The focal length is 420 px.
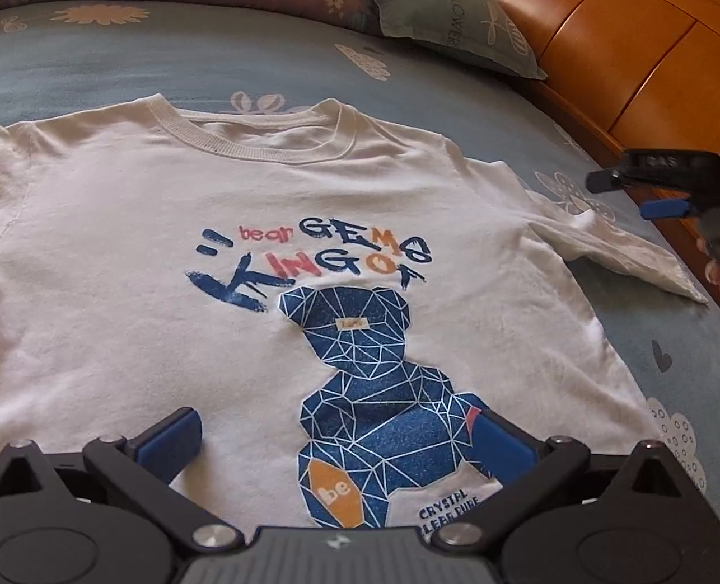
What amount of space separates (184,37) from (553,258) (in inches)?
18.92

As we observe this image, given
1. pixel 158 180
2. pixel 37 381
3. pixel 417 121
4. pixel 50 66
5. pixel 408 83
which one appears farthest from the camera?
pixel 408 83

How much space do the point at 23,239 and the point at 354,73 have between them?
448 mm

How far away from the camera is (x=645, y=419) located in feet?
0.81

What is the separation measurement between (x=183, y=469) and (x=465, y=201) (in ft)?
0.96

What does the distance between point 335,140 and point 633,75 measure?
0.79 metres

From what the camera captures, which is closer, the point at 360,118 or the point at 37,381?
the point at 37,381

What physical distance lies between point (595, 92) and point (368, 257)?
850mm

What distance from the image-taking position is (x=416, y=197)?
31.0 centimetres

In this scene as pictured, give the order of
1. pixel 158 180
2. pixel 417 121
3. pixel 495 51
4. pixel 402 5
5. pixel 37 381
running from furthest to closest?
pixel 495 51, pixel 402 5, pixel 417 121, pixel 158 180, pixel 37 381

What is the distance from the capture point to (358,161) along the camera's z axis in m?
0.32

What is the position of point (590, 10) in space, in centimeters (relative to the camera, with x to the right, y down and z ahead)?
(55.7, -67.8, 71.4)

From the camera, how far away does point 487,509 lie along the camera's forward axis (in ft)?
0.21

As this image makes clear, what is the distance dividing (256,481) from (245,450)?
1.3 centimetres

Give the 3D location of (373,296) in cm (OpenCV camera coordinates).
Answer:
(0.7, 0.2, 22.2)

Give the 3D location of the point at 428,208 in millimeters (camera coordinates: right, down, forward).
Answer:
(51, -63, 308)

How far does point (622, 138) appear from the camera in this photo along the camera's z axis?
0.72 meters

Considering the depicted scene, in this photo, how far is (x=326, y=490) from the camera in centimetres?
14.3

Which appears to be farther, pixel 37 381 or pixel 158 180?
pixel 158 180

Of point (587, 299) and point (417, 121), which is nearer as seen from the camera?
point (587, 299)

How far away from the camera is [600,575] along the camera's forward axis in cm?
4.2

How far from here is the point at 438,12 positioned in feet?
2.19

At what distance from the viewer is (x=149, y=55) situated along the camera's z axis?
34.8 centimetres
